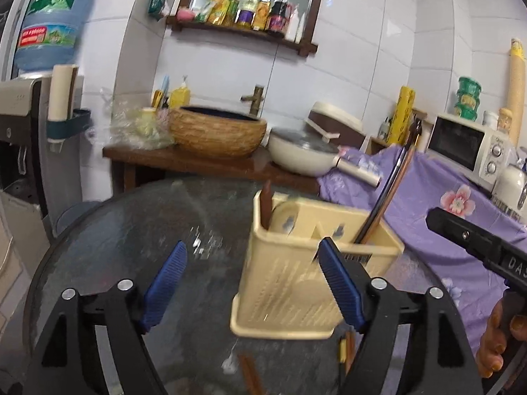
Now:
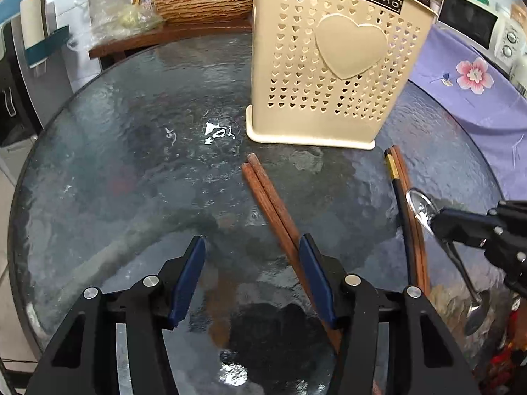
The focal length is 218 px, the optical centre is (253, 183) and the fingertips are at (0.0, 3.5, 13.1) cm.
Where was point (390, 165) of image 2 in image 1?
[341, 349]
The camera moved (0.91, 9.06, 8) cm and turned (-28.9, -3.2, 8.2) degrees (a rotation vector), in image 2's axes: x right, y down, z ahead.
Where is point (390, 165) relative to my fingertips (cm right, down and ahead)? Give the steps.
In image 1: (341, 349)
Lens distortion: too large to triangulate
Estimated depth: about 18.2 cm
Right of the camera: about 13.4 cm
Down from the camera: about -1.8 cm
From the fingertips = (right, down, depth) - fingertips = (13.4, -1.8, 18.2) - (0.0, 3.5, 13.1) = (13.4, -5.3, 5.1) cm
Is that point where the fingertips would close? no
